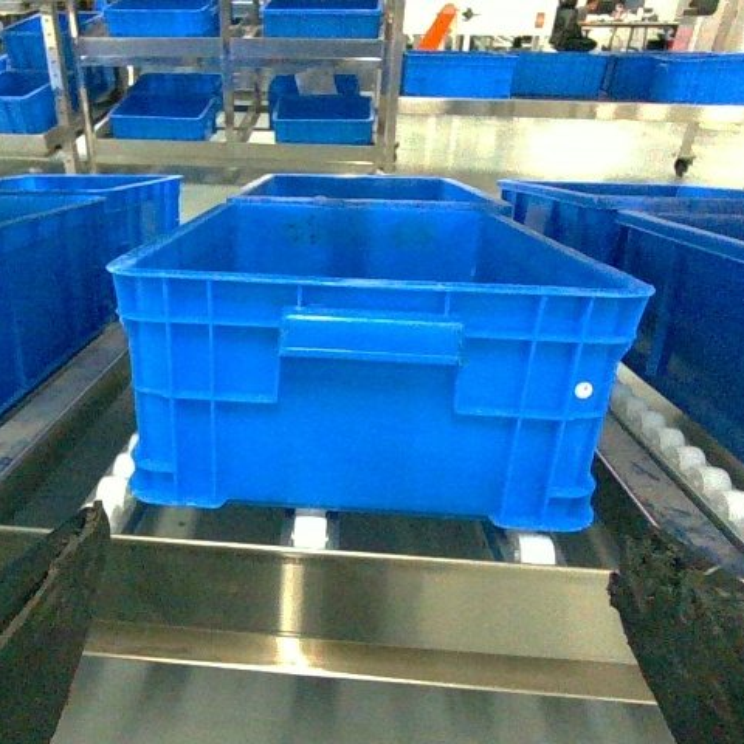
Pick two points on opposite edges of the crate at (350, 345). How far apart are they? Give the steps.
Actual size ≈ 29.0 cm
Edge pixels: (126, 330), (618, 364)
Apparent size = sqrt((618 - 126)^2 + (364 - 330)^2) = 493 px
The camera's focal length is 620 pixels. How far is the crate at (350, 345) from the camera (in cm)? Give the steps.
Distance from the camera = focal length * actual size / apparent size = 620 * 29.0 / 493 = 36.5 cm
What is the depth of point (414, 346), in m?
0.344
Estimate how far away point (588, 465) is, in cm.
38.7
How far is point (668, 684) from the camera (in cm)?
8.3
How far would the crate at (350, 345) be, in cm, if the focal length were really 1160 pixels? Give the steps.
Distance from the camera = focal length * actual size / apparent size = 1160 * 29.0 / 493 = 68.2 cm
